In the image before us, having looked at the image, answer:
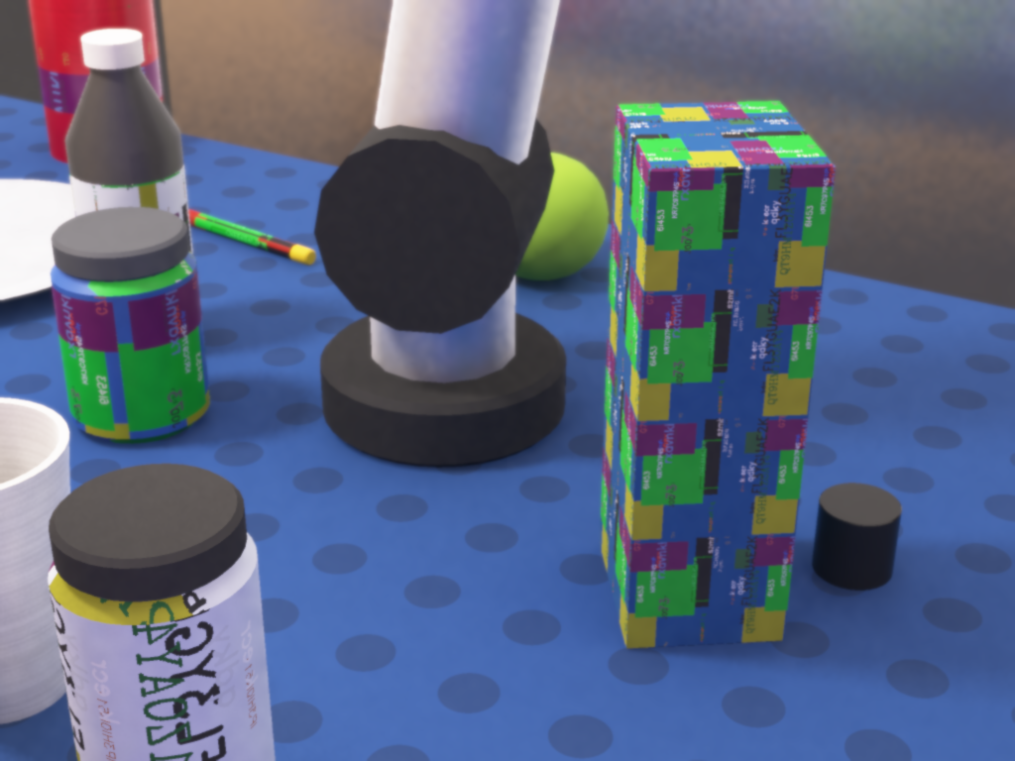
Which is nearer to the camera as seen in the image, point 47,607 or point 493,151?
point 47,607

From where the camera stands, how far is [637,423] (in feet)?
1.798

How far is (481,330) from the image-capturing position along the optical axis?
28.34 inches

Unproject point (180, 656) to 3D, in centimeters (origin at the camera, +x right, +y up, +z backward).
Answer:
(-9.6, -8.1, -43.8)

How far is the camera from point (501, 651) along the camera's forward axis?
0.594m

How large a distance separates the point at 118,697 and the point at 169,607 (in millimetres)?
34

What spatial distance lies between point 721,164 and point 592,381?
12.07 inches

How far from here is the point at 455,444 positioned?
713 mm

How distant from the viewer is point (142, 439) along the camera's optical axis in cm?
73.7

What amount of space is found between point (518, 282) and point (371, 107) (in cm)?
58.0

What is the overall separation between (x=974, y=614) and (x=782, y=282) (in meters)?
0.187

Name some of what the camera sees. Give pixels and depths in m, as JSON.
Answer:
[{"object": "jar", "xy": [130, 324], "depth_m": 0.707}, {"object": "pen", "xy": [252, 238], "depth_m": 0.966}]

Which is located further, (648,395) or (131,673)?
(648,395)

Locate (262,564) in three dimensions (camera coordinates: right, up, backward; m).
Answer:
(-0.107, -0.080, -0.648)

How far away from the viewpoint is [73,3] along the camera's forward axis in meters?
1.059

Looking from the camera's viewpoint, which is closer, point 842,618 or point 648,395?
point 648,395

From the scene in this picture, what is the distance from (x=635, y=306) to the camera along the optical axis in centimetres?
54.2

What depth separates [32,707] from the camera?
0.557m
